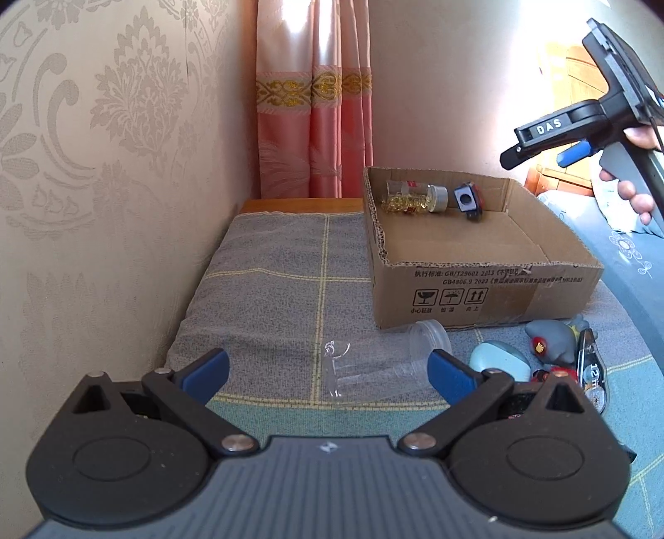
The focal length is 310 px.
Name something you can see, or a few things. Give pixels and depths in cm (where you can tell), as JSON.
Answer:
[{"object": "clear plastic jar", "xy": [382, 365]}, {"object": "grey rubber toy", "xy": [550, 342], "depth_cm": 21.7}, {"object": "correction tape roller", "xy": [594, 382]}, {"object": "silver cap", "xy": [438, 198], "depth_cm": 41.5}, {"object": "pale blue case", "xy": [500, 361]}, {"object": "cardboard box", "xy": [490, 286], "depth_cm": 24.7}]

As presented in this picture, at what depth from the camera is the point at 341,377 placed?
24.6cm

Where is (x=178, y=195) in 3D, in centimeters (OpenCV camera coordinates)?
(-16.3, -9.1, 30.0)

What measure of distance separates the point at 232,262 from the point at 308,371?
0.177m

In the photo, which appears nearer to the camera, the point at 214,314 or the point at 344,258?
the point at 214,314

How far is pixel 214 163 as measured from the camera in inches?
15.38

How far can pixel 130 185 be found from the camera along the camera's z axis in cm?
21.2

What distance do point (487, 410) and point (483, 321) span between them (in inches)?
9.15

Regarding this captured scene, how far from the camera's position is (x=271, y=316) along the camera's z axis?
291 millimetres

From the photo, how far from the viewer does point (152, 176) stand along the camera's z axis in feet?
0.803

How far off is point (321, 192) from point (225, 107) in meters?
0.255

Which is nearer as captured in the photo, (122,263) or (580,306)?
(122,263)

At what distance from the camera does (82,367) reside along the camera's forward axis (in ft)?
0.511

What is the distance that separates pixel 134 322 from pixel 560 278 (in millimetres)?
395

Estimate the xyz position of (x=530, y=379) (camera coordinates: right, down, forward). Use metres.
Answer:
(0.174, 0.087, 0.215)

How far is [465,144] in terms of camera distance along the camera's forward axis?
1039mm

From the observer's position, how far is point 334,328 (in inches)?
11.29

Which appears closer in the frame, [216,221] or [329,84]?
[216,221]
